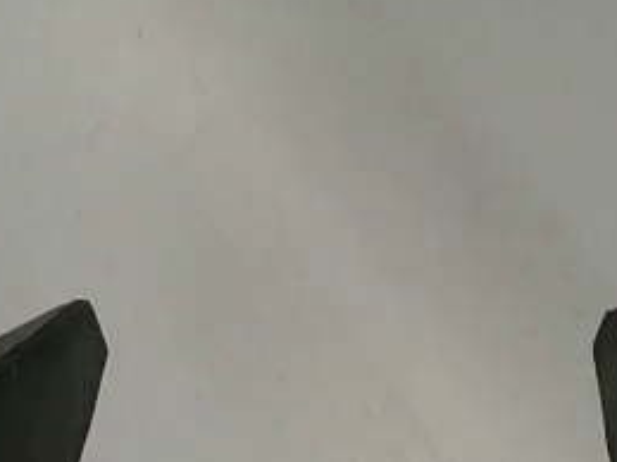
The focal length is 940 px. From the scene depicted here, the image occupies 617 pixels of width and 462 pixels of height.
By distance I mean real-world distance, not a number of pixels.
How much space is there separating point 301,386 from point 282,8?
17.4 centimetres

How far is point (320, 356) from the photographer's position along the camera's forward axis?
1.249ft

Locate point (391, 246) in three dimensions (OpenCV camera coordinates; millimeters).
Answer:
(36, 7, 394)

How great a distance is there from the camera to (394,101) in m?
0.42

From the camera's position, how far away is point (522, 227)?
0.40 metres

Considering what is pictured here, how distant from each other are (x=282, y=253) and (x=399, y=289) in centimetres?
5.1

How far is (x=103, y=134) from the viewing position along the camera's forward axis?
0.41 m

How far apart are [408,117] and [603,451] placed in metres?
0.16

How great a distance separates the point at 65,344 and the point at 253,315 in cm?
25.0

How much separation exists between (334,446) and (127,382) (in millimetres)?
86

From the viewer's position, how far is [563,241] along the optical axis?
1.291ft

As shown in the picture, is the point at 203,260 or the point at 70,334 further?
the point at 203,260

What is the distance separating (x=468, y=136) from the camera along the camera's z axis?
41.0cm

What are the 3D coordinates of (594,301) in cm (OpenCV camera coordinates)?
(12.0, 3.0, 38.5)

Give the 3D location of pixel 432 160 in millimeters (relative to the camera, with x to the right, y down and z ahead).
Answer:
(55, -31, 406)

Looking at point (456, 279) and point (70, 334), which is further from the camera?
point (456, 279)

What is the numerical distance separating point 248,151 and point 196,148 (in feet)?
0.07

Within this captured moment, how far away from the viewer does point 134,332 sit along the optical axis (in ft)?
1.26

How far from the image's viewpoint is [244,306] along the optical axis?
1.272 ft

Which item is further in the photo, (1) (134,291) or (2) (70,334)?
(1) (134,291)

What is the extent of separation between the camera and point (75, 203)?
40.3 centimetres
